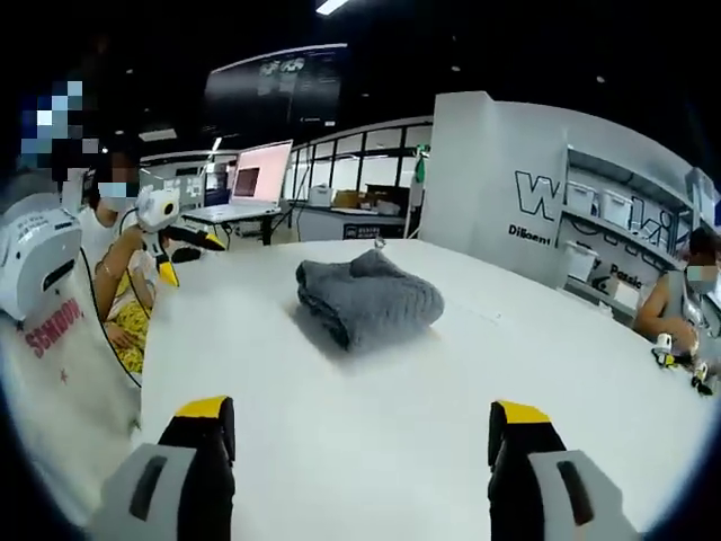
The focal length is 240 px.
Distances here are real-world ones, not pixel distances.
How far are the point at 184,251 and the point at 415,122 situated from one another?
3969 mm

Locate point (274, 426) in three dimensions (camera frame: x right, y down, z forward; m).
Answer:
(-0.081, 0.128, 0.181)

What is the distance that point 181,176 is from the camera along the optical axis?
4571 mm

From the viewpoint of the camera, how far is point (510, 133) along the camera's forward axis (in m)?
1.965

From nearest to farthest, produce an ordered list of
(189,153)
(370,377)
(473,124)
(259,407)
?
(259,407) < (370,377) < (473,124) < (189,153)

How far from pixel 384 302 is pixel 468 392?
0.159 metres

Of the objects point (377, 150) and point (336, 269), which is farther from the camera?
point (377, 150)

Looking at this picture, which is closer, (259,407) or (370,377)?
(259,407)

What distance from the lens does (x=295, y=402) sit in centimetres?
21.4

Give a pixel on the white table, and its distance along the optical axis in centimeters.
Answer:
(372, 417), 20.8 centimeters

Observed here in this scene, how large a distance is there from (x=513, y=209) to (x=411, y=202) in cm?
123.9

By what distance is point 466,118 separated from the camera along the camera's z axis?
223.8cm

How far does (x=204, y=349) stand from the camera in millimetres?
256

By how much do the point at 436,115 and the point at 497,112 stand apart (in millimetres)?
865

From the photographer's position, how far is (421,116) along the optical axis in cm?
299.8

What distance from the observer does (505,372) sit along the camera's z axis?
28.1 cm

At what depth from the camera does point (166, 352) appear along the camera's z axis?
229 mm

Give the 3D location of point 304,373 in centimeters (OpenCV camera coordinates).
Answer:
(-6.7, 9.9, 25.6)

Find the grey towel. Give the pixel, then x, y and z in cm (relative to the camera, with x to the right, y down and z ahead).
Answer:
(367,301), at (0.7, 1.7, 30.6)
